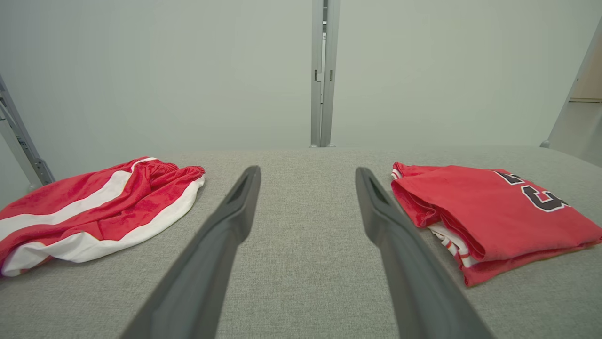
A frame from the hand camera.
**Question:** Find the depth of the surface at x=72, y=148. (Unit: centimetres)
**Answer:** It's about 79.7 centimetres away.

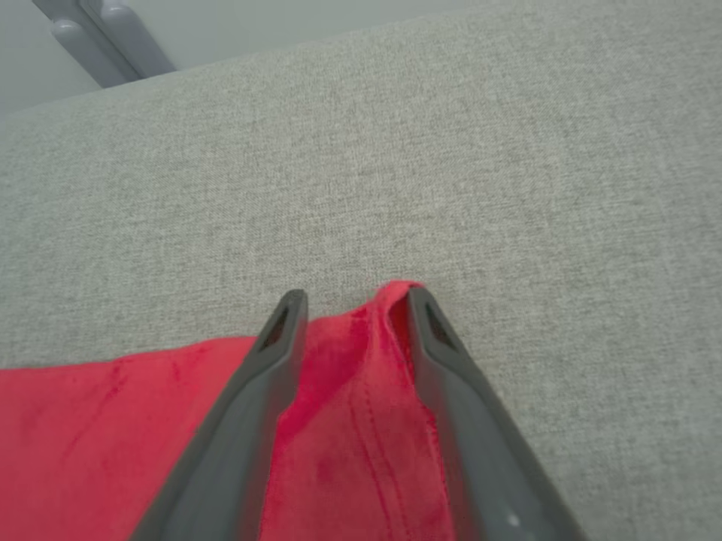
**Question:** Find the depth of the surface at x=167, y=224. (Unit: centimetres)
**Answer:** It's about 14.6 centimetres away.

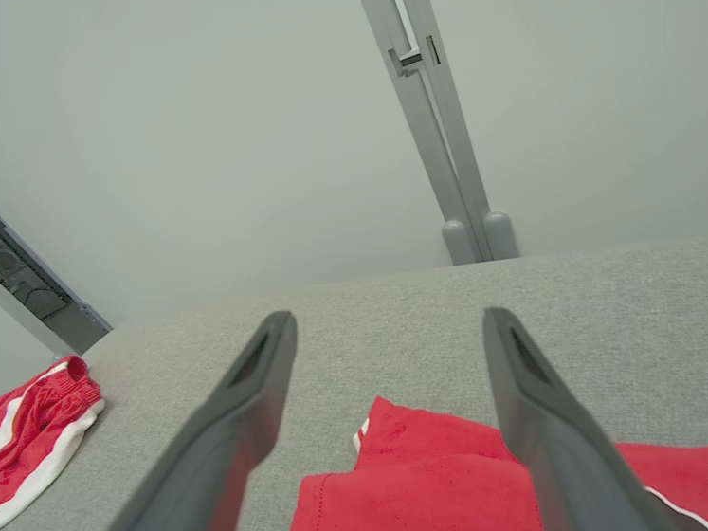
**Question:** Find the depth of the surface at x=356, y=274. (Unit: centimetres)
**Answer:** It's about 88.2 centimetres away.

